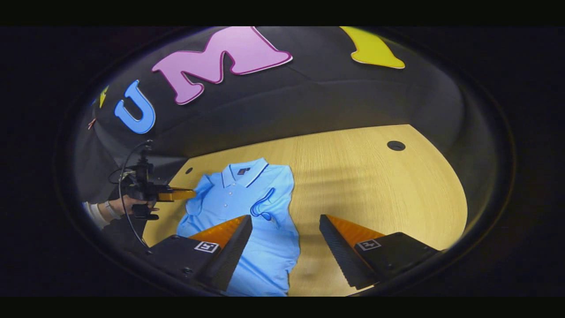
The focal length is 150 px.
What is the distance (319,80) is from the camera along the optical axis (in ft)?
1.103

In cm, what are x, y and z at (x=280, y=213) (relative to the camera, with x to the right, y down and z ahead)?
(-0.6, 14.0, 31.8)

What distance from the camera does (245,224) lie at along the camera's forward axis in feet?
0.404

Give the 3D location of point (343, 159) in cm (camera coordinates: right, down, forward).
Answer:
(18.5, -1.1, 40.5)

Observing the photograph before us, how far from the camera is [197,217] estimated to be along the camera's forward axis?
37.4 cm

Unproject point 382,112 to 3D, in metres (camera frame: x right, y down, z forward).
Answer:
(0.376, -0.215, 0.404)

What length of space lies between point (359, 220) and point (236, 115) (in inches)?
20.55

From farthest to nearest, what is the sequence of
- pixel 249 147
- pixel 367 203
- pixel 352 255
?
pixel 249 147
pixel 367 203
pixel 352 255

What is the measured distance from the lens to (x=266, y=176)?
42.8cm

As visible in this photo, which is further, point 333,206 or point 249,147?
point 249,147

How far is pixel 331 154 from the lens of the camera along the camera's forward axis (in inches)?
17.16

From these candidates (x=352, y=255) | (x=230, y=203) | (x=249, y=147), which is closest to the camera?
(x=352, y=255)

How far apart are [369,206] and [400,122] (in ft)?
1.500

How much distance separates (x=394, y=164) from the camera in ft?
1.052

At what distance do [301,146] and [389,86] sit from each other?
417 mm

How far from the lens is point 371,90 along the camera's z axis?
0.336 metres

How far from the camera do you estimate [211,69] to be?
0.924 ft

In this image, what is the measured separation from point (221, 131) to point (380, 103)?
2.090 ft

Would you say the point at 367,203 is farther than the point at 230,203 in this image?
No

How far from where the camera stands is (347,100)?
39.3cm

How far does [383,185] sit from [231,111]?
1.773 ft

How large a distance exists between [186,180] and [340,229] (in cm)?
75.7
